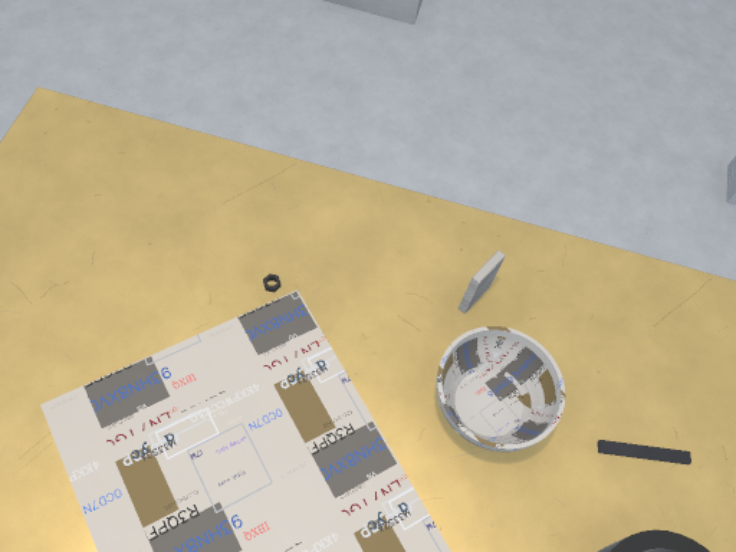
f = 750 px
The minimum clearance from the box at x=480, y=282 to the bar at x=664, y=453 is 14.2 cm.
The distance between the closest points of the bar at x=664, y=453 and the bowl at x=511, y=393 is 4.8 cm.
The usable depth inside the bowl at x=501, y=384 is 3.8 cm.
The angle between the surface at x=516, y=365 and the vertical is 34 degrees.
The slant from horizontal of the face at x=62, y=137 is 0 degrees.
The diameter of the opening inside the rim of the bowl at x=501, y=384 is 8.8 cm.
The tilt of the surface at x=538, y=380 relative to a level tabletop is 63 degrees.
